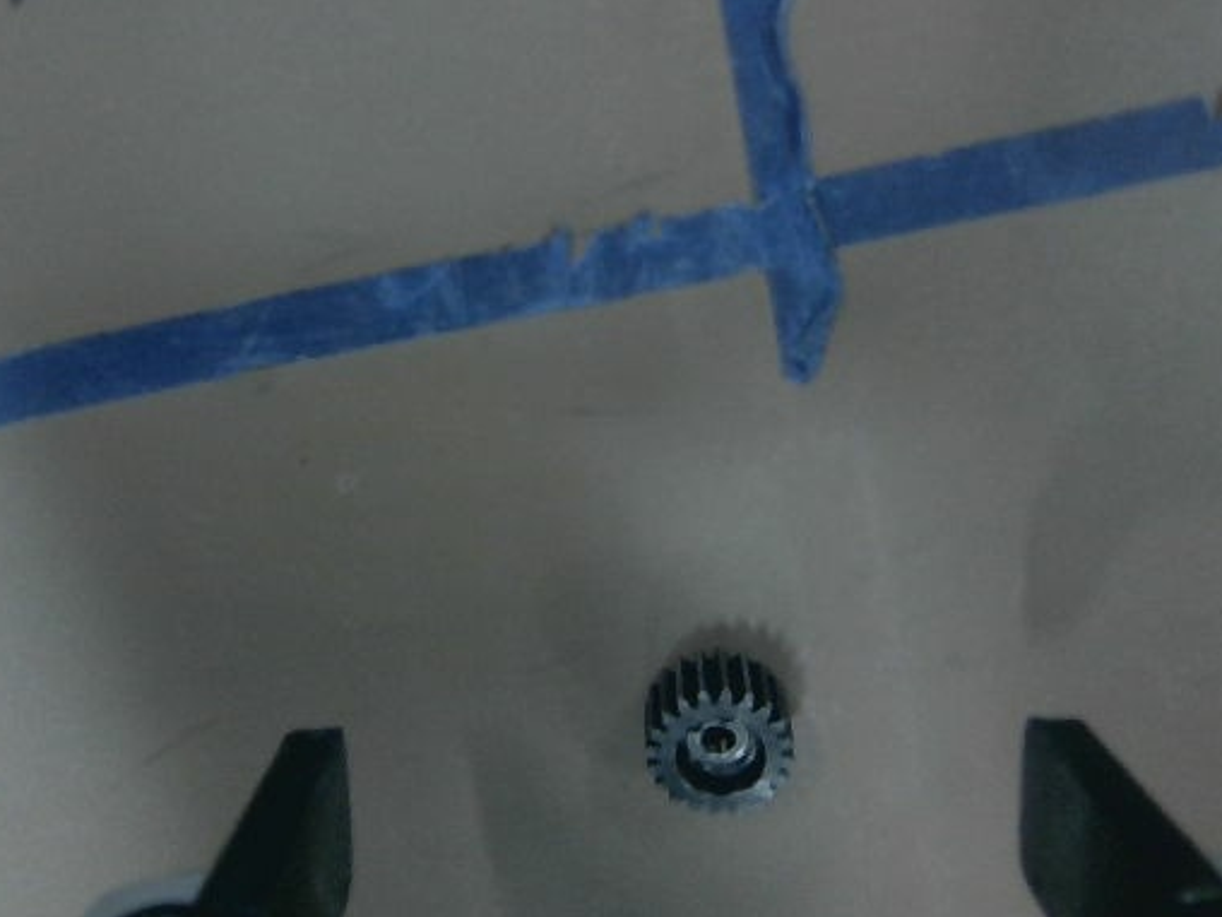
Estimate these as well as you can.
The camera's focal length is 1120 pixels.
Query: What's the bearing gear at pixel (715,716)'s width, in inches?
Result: 0.8 inches wide.
